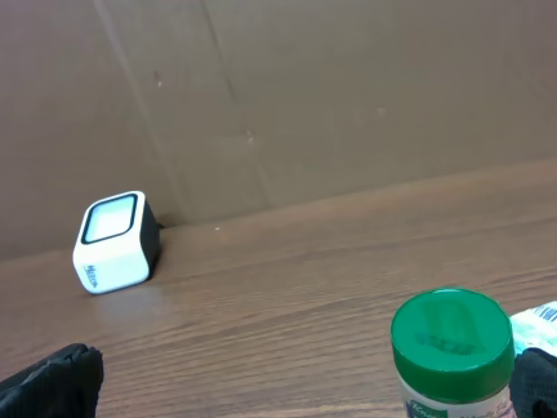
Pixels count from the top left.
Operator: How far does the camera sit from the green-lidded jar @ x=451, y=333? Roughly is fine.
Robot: Roughly 226 mm from the viewpoint.
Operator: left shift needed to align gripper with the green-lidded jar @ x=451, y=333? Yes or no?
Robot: no
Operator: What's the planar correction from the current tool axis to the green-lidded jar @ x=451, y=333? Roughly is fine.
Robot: Go 74 mm right and 81 mm down.
